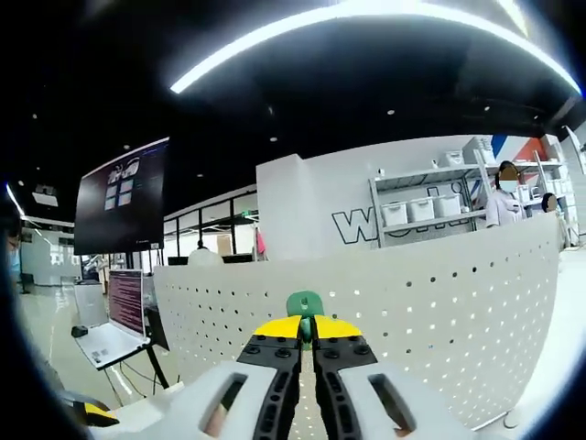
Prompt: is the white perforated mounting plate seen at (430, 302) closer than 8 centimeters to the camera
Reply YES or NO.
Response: NO.

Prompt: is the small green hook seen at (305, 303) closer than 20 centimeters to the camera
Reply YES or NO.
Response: YES.

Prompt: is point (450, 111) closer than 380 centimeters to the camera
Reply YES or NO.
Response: YES.

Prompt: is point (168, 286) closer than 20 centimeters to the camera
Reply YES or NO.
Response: NO.

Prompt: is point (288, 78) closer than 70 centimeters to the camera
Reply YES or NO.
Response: NO.

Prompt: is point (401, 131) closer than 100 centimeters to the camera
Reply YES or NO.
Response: NO.

